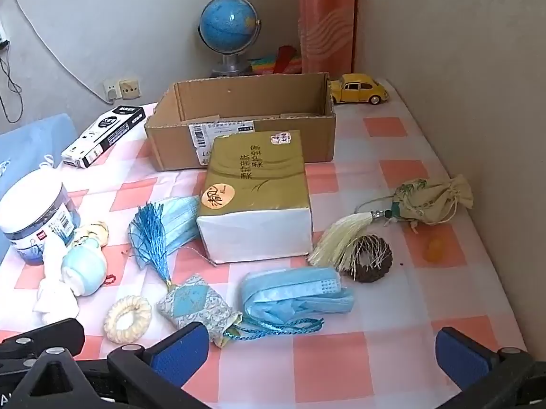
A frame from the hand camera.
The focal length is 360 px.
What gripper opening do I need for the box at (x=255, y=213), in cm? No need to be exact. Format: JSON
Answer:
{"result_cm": 9}
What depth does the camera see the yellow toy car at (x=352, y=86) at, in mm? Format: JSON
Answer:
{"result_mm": 515}
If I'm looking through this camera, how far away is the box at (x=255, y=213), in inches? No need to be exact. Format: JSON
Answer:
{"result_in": 11}
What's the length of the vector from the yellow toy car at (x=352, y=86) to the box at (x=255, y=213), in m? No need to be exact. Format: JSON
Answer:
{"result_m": 0.34}
